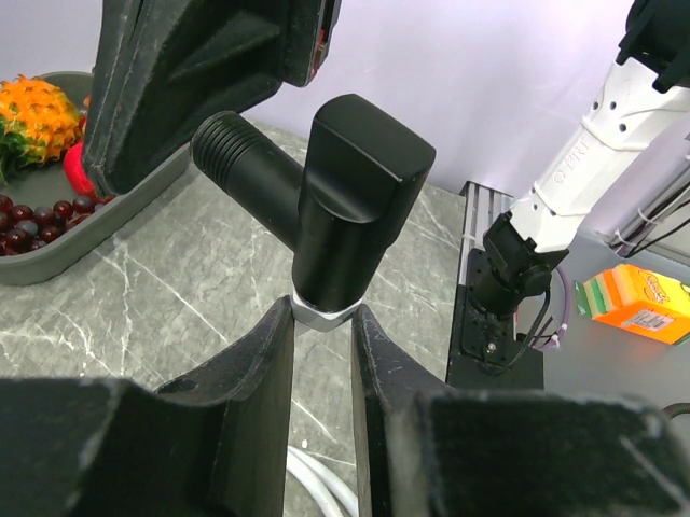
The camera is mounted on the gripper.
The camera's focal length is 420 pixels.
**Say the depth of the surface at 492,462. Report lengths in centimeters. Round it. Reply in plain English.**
The range from the camera to the surface at 492,462 is 3cm.

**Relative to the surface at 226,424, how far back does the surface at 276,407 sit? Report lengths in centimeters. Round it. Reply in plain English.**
The distance from the camera to the surface at 276,407 minus the distance to the surface at 226,424 comes out to 4cm.

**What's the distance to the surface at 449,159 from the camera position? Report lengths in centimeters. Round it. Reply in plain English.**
The camera is separated from the surface at 449,159 by 78cm.

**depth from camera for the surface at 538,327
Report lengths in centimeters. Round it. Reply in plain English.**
The surface at 538,327 appears at a camera distance of 59cm.

